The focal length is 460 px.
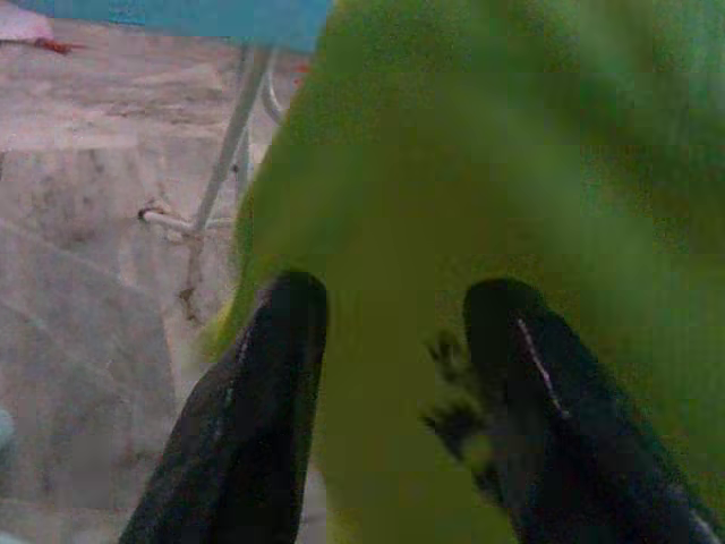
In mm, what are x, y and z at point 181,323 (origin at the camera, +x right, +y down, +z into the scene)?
(-365, 104, 904)

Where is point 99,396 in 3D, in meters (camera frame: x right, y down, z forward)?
(-0.455, 0.213, 0.773)

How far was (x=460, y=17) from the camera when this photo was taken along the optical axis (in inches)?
3.89

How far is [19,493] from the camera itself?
0.653m

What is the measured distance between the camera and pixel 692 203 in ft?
0.293

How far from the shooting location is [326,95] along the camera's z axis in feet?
0.391

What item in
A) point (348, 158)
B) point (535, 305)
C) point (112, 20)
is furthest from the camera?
point (112, 20)

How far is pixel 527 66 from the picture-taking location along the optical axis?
9.7 cm

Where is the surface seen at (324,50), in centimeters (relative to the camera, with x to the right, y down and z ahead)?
(-1.1, -5.7, 11.8)

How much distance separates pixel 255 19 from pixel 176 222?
0.925 metres

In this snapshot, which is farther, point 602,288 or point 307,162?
point 307,162

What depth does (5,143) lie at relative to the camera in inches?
42.97

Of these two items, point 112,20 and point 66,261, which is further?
point 66,261

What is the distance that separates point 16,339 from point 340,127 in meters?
0.927

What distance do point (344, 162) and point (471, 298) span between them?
0.159 feet

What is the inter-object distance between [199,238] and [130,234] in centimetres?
14.6

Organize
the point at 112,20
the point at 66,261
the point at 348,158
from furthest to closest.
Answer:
the point at 66,261 → the point at 112,20 → the point at 348,158

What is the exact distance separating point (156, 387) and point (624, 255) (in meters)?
0.861

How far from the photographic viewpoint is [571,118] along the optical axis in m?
0.094

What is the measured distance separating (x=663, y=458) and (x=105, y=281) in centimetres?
102.8

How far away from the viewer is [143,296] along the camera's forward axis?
3.021 feet

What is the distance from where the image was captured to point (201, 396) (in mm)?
63

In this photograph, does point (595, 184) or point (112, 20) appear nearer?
point (595, 184)
